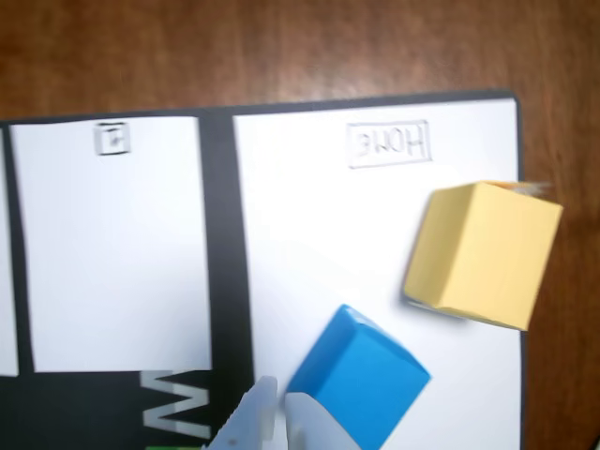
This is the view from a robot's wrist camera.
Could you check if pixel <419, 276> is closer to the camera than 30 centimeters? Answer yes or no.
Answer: Yes
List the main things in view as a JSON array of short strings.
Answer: ["yellow box", "blue box", "white sheet labelled HOME", "white sheet with a small boxed mark", "black mat", "brown tabletop", "gripper fingers"]
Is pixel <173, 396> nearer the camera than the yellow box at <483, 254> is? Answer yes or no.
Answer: No
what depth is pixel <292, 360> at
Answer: Roughly 17.8 centimeters
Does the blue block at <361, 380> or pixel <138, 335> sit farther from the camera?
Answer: Pixel <138, 335>
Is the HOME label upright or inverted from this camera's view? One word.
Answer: Inverted
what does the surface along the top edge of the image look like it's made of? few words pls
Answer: Brown wood or wood-look laminate
